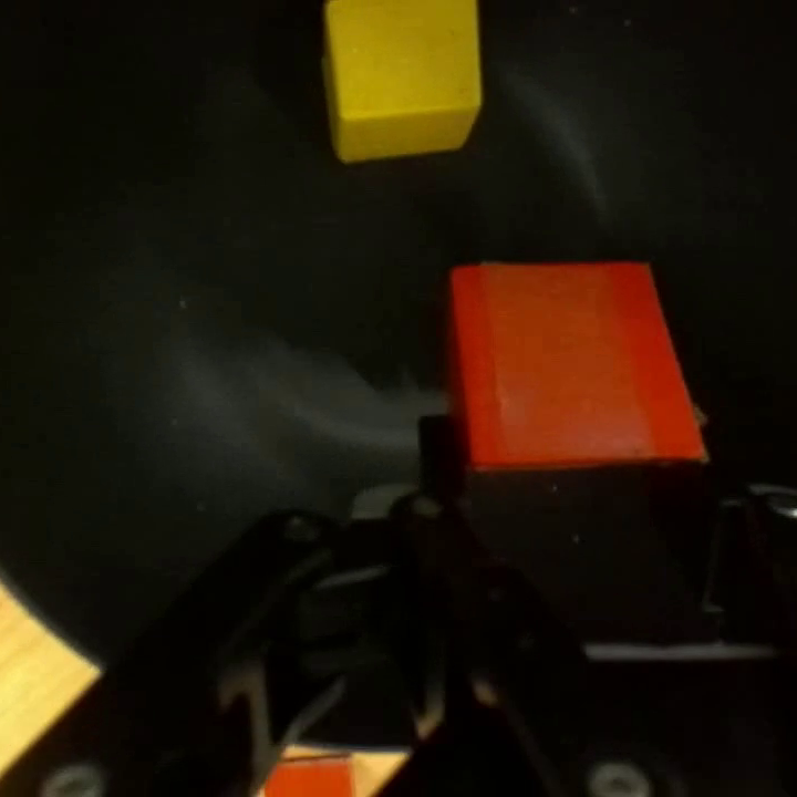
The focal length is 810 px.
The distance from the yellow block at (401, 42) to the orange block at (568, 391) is 0.071 m.
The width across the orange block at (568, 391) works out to 0.042 m.
